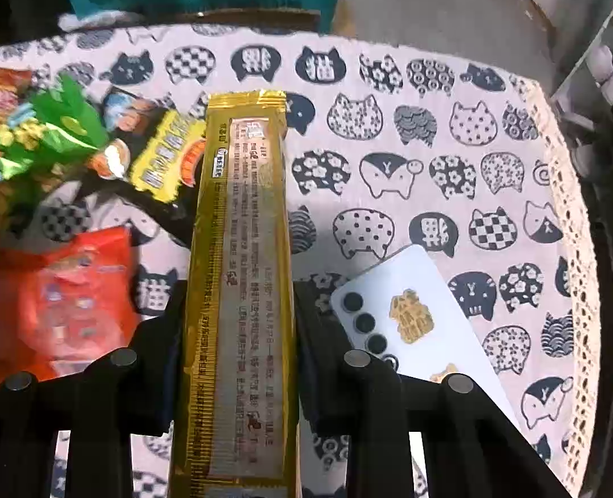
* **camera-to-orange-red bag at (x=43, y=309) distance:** 6.1 inches
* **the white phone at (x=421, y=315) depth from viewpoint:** 8.2 inches
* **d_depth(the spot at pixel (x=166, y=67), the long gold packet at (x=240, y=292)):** 5.6 inches
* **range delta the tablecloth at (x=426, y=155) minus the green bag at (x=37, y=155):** 3.5 inches
